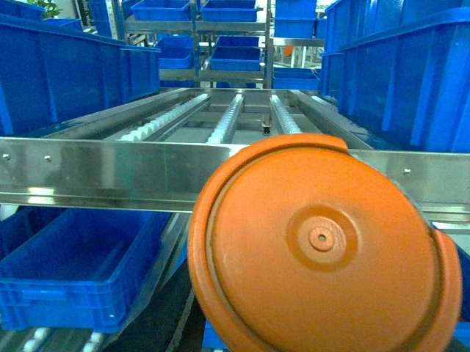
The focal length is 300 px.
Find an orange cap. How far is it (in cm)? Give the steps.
Pixel: (313, 257)
Edges: (189, 242), (452, 242)
Apparent size = 452 - 189 = 263 px
Physical size ≈ 5.9 cm
Distance from the camera = focal length · physical size / apparent size = 300 · 5.9 / 263 = 6.7 cm
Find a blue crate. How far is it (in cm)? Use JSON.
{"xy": [101, 270], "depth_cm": 95.9}
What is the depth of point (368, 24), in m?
0.749
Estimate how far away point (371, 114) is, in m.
0.558
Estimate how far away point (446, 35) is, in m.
0.332
